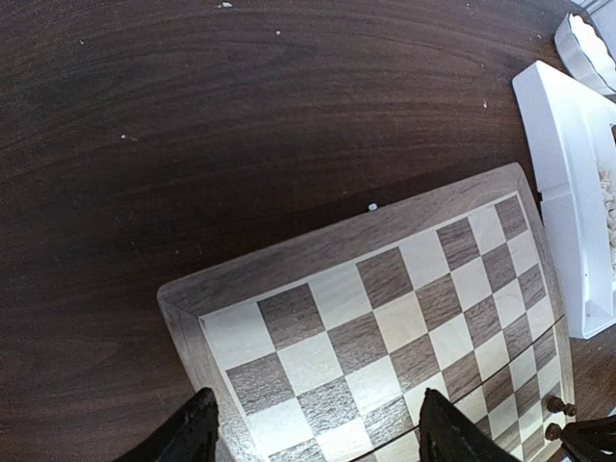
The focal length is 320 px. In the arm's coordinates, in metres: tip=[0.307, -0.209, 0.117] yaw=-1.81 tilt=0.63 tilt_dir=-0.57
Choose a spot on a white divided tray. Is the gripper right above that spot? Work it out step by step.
White divided tray: at (568, 117)
Where the gripper would land: (286, 358)
Error right in the picture ~ 0.319 m
Error up in the picture ~ 0.227 m
Picture right, in the arm's axes = (cos(yaw), sin(yaw)) = (cos(-1.81), sin(-1.81)) = (-0.237, -0.972)
Picture up, in the arm's axes = (-sin(yaw), cos(yaw)) = (0.972, -0.237)
Move = error right * picture right + error up * picture up = 0.319 * (-0.237, -0.972) + 0.227 * (0.972, -0.237) = (0.145, -0.364) m
Target = tip + move = (0.307, -0.209) + (0.145, -0.364) = (0.452, -0.573) m
Length of the move = sqrt(0.145**2 + (-0.364)**2) = 0.392 m
Lined up (within 0.02 m)? 0.392 >= 0.02, so no
